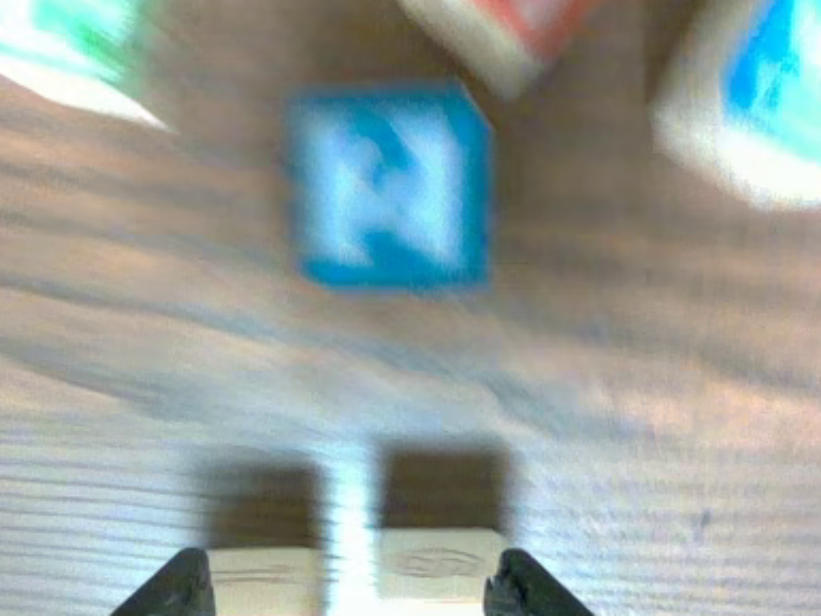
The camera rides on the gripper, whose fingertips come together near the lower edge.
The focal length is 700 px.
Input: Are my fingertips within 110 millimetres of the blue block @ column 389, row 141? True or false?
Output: true
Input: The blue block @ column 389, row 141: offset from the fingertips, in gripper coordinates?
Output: right by 8 millimetres, up by 52 millimetres and forward by 45 millimetres
